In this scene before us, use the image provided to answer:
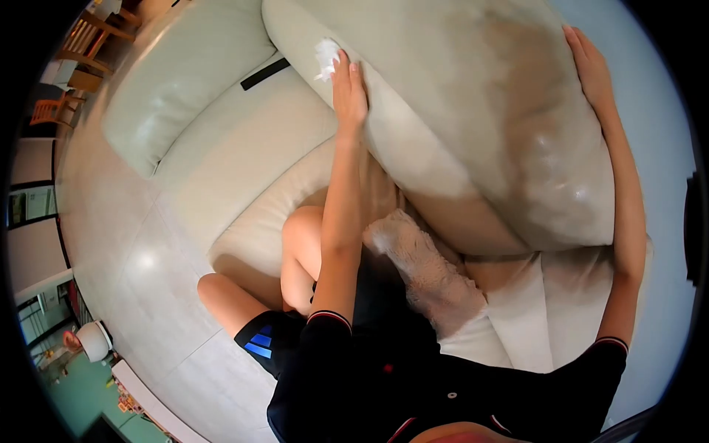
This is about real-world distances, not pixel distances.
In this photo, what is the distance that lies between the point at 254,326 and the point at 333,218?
0.328 m

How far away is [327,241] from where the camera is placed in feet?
1.303

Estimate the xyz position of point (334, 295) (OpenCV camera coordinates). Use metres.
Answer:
(-0.032, 0.104, 0.347)

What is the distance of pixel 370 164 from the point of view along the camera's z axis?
1.805 ft

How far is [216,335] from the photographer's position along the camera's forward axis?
3.333 ft

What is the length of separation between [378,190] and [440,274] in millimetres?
257

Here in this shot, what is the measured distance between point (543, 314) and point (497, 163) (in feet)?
1.461

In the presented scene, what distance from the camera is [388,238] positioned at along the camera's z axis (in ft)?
1.623

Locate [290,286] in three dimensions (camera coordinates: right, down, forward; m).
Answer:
(-0.154, 0.136, 0.513)

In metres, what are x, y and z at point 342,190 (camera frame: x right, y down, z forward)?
(-0.022, -0.070, 0.405)

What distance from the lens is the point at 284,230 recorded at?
0.498 m

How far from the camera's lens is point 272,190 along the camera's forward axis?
546mm

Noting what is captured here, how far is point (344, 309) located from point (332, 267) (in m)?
0.074

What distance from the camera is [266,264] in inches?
21.72

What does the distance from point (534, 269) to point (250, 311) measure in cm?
68.0

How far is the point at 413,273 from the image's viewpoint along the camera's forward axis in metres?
0.510

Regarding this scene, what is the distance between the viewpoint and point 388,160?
0.473 metres
